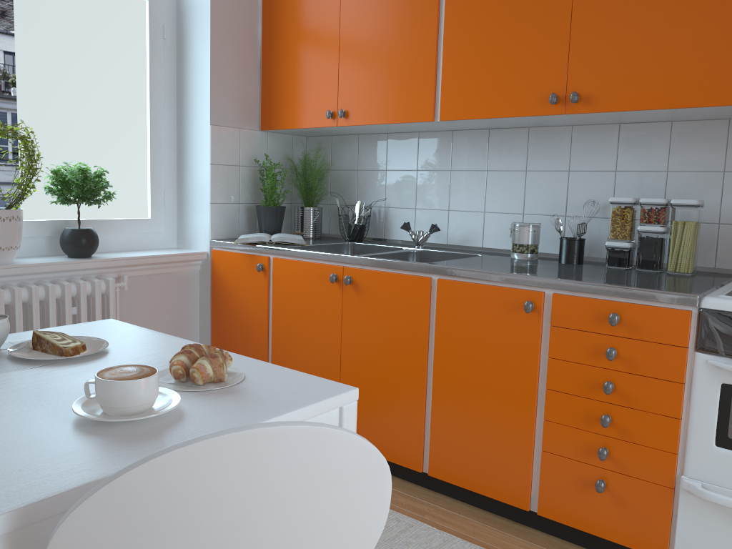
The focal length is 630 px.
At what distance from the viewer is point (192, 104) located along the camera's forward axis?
310 centimetres

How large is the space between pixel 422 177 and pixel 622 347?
1.44 m

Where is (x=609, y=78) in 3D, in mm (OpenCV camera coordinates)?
(891, -643, 2152)

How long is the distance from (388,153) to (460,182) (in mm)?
443

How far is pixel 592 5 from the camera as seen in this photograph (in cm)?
217

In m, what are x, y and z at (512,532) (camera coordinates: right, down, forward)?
(0.55, 0.89, 2.12)

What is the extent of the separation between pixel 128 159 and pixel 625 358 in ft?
7.55

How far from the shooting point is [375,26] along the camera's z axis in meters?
2.75

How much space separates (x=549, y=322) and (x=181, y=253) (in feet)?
5.70

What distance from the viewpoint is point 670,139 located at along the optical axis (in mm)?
2373

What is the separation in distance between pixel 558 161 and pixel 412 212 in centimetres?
76

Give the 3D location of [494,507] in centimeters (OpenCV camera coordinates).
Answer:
(52, 85, 224)

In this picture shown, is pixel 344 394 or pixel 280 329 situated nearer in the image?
pixel 344 394

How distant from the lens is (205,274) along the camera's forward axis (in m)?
3.14

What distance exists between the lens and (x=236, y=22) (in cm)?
309

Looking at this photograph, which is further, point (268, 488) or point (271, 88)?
point (271, 88)

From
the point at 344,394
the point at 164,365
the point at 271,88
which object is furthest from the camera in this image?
the point at 271,88

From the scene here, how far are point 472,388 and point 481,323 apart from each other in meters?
0.24

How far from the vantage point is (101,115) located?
9.41 feet

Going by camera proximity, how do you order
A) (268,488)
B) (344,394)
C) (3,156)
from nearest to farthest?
(268,488)
(344,394)
(3,156)

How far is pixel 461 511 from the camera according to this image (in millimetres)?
2253

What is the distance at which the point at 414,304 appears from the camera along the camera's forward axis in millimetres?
2354

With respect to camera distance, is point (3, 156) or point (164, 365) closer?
point (164, 365)
